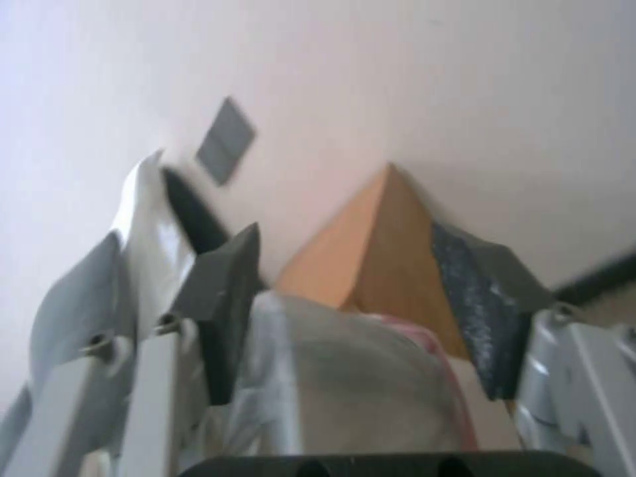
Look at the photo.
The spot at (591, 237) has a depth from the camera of 0.62 m.
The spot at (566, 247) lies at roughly 0.64 m from the camera.
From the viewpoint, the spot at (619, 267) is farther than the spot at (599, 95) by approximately 0.11 m.
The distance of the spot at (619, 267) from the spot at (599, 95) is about 0.28 m.
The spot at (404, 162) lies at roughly 0.68 m from the camera.
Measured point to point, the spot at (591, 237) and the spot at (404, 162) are 0.38 m apart.
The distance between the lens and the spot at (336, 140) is 0.71 m.
